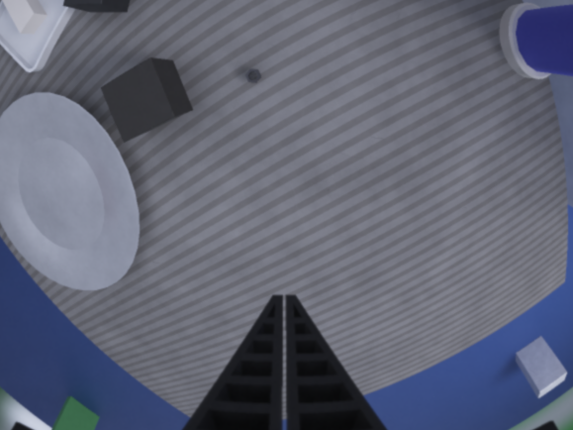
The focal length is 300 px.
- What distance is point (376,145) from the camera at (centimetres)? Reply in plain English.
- The range from the camera to point (376,145) is 29.1 cm.
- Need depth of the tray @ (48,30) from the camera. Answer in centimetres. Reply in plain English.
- The tray @ (48,30) has a depth from the camera of 22.0 cm.
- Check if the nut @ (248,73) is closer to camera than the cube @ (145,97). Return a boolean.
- False
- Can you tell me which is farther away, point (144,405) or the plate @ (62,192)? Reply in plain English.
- From the camera's viewpoint, the farther of point (144,405) and the plate @ (62,192) is point (144,405).
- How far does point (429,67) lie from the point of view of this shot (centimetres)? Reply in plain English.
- From where the picture was taken, point (429,67) is about 25.5 cm away.
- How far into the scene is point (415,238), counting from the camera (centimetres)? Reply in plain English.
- Seen from the camera, point (415,238) lies at a depth of 33.8 cm.
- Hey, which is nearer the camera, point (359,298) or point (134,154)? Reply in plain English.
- Between point (359,298) and point (134,154), the one that comes first in depth is point (134,154).
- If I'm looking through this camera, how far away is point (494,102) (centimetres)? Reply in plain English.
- The picture puts point (494,102) at a depth of 26.6 cm.
